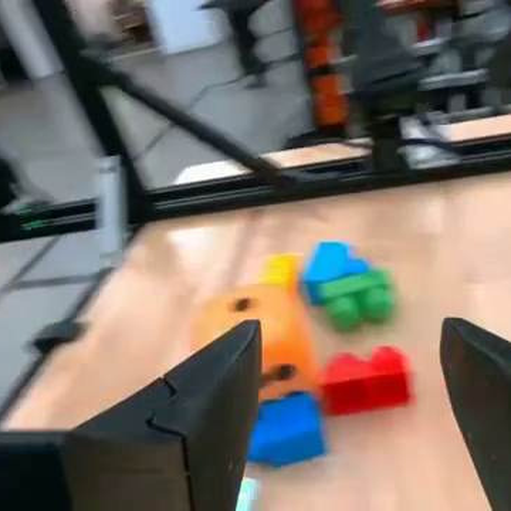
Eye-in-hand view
(1) which direction does the blue block at pixel (286, 440) need to be dragged to reach the red block at pixel (365, 383), right or left?
[A] right
[B] left
Solution: A
(2) Is the red block at pixel (365, 383) too wide to fit in a gripper that opens to 2 centimetres?
[A] No
[B] Yes
Solution: B
